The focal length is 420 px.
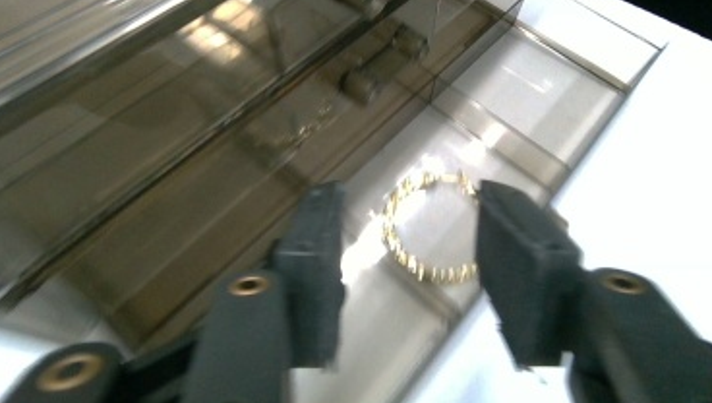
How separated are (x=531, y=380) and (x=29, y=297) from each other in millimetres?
140

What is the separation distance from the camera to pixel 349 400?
135 mm

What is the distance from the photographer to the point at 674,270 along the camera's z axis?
15.6cm

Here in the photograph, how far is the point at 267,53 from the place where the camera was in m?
0.097

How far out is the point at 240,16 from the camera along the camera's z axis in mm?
86

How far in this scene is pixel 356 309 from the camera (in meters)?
0.147

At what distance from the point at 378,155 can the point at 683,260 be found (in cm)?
12.6

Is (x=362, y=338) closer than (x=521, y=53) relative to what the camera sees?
Yes

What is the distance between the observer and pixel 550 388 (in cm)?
13.7

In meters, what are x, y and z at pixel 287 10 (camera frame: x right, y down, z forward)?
(-0.015, -0.043, 0.094)

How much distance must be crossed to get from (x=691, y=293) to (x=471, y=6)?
0.139 m

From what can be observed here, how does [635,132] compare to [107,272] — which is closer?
[107,272]

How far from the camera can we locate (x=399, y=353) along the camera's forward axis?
141 millimetres

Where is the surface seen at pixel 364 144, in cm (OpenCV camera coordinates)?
(0.4, -2.3, 16.7)

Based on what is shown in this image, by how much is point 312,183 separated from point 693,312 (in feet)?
0.478

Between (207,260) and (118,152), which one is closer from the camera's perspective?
(118,152)

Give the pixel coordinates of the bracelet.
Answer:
(428, 229)

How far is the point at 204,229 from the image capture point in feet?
0.391
